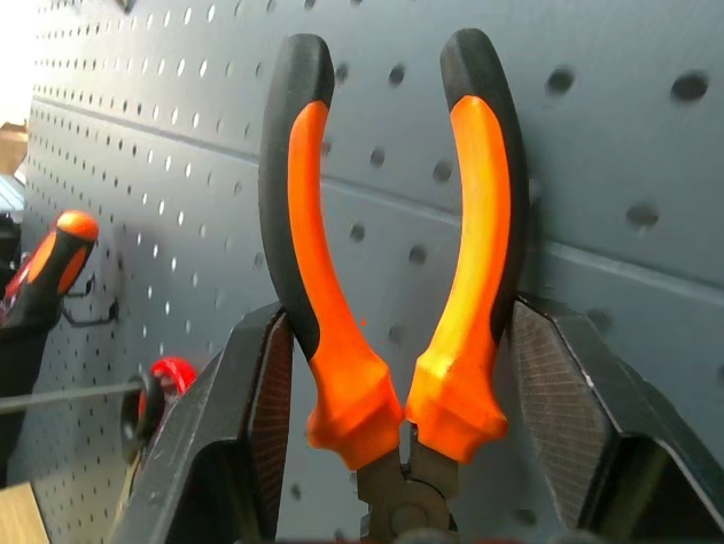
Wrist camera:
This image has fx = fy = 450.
[request] How far away does pixel (623, 467) sit from the point where this was shot?
[reply] 6.2cm.
[request] what depth is pixel (431, 142) at
[reply] 12.7cm.
[request] Measure the straight-line distance from pixel (431, 142) to pixel (283, 261).
[reply] 6.3cm.
[request] Work out how far pixel (375, 266) is from the camera's viewpoint.
[reply] 14.1cm.
